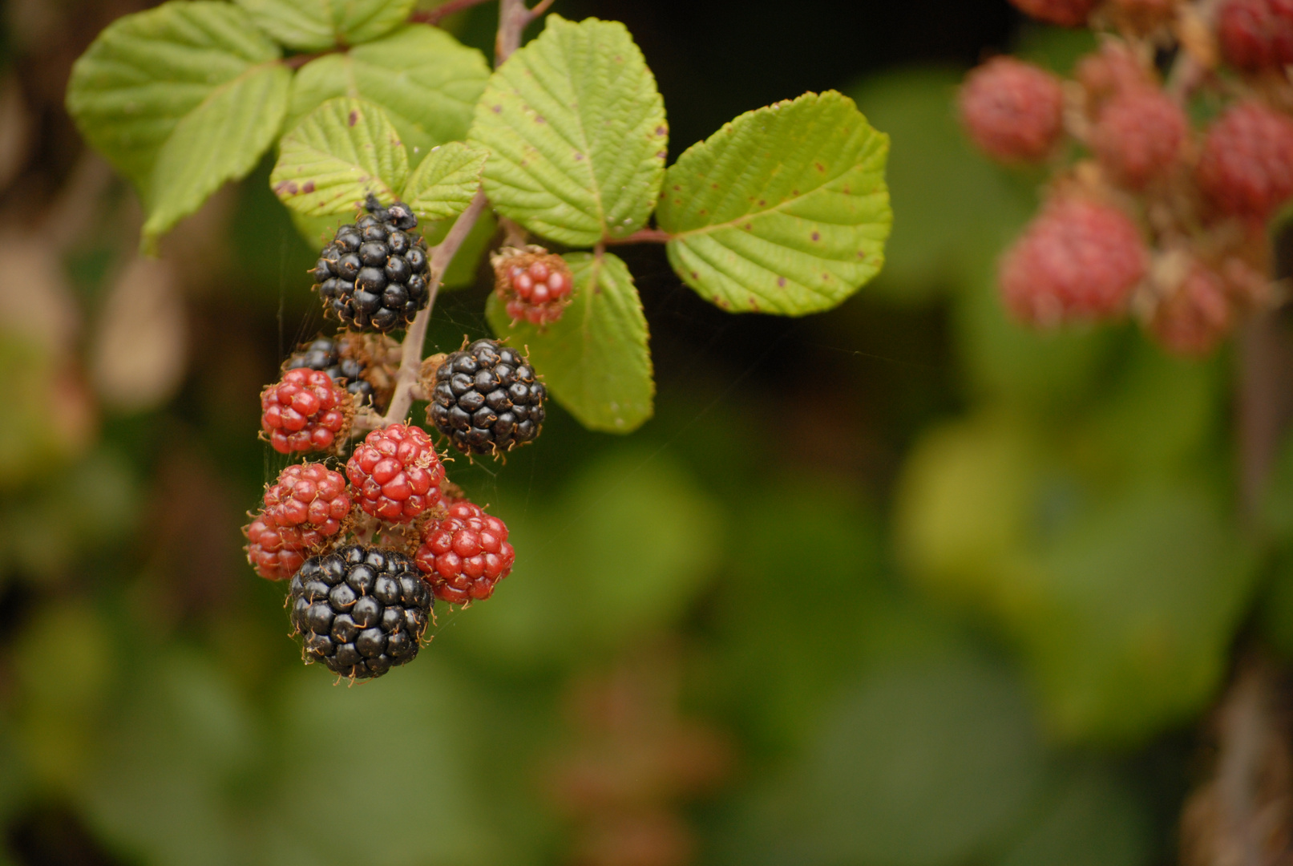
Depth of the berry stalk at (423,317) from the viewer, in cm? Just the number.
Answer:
14.5
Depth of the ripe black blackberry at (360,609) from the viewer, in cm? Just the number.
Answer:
13.0
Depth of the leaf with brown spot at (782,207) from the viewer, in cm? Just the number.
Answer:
14.8
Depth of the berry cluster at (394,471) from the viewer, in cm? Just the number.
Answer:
13.0
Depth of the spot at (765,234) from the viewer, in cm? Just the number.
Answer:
14.9
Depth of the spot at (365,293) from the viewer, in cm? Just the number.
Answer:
13.2
